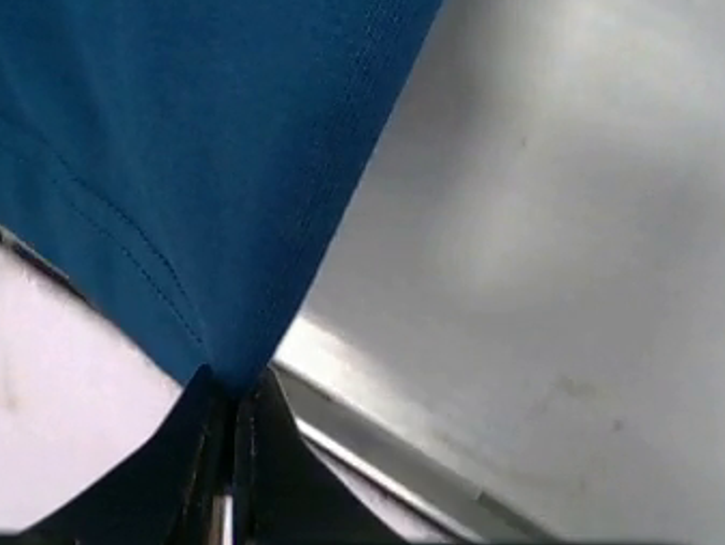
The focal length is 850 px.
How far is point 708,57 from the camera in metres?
0.12

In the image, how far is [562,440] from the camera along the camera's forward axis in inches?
7.05

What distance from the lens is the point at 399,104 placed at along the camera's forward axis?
0.15 m

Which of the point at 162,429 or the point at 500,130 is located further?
the point at 500,130

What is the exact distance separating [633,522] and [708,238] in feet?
0.24

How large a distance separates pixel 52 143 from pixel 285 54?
0.07 m

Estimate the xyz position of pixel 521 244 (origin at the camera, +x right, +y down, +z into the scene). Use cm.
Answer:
(2.8, -0.5, 15.6)

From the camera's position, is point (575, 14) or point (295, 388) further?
point (295, 388)

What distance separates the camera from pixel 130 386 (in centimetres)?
24.0

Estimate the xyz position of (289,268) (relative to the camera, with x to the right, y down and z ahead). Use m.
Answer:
(-0.012, -0.001, 0.140)

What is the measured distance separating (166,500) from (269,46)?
0.08m

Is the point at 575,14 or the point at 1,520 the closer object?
the point at 575,14

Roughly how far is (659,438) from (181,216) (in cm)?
10.1

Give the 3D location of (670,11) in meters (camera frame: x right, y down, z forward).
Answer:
(0.043, -0.036, 0.123)

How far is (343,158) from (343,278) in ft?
0.17

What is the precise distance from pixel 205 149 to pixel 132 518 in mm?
84

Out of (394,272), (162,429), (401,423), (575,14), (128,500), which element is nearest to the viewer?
(128,500)

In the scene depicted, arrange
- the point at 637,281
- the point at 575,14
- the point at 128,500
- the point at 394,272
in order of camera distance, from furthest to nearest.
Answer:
the point at 394,272 > the point at 637,281 > the point at 575,14 > the point at 128,500

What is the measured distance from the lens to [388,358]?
19.0 centimetres

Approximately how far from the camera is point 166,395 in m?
0.23

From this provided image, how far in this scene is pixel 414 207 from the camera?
163mm

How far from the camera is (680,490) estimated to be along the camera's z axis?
0.563ft

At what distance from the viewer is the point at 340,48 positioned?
0.428ft
